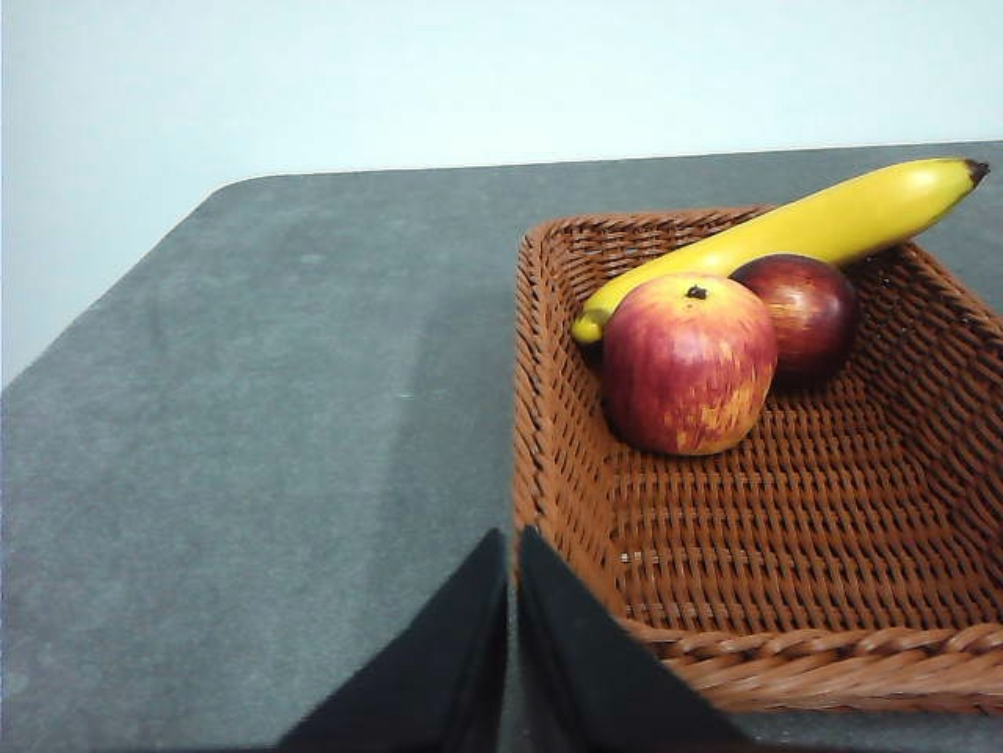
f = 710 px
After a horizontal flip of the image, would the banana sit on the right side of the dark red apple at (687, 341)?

no

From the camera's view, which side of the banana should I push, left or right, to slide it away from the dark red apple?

left

